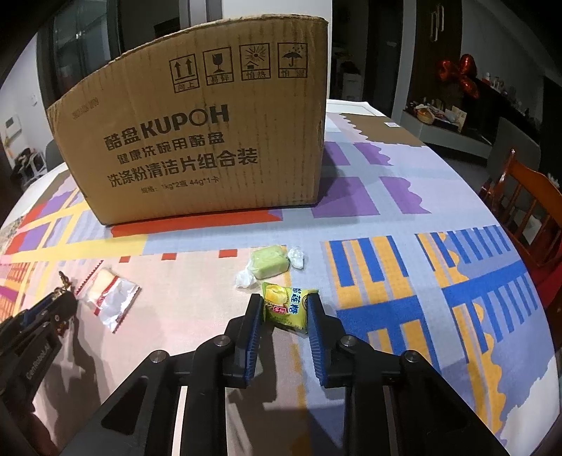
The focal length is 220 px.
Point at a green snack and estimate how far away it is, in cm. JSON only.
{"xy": [268, 262], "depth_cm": 13.7}
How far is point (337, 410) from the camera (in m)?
0.085
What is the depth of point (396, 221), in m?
0.171
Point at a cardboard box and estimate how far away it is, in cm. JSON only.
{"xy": [207, 118], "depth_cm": 11.3}
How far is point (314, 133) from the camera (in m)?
0.128
